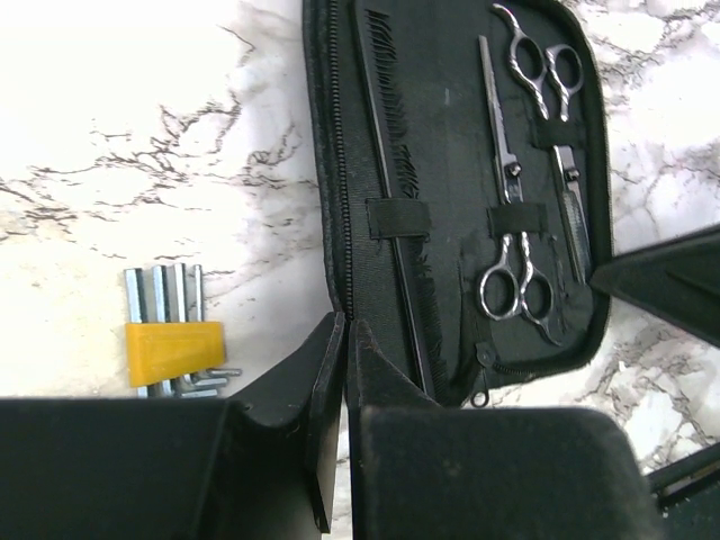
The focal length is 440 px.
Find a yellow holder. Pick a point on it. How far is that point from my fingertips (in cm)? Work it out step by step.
Where the fingertips would meet: pixel (344, 331), depth ≈ 14.9 cm
Yellow holder: pixel (163, 349), depth ≈ 16.0 cm
Ahead = object depth - fingertip depth = 16.0 - 14.9 = 1.1 cm
Right of the fingertips ≈ -6.6 cm
Down from the fingertips ≈ 0.8 cm
Distance = √(ahead² + right² + down²) = √(1.1² + (-6.6)² + 0.8²) = 6.7 cm
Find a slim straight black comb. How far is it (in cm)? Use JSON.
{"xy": [398, 173], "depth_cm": 18.5}
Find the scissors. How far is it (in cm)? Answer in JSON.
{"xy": [509, 169], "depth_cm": 22.4}
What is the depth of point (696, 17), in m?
0.32
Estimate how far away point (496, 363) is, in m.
0.22
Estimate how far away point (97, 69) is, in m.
0.16
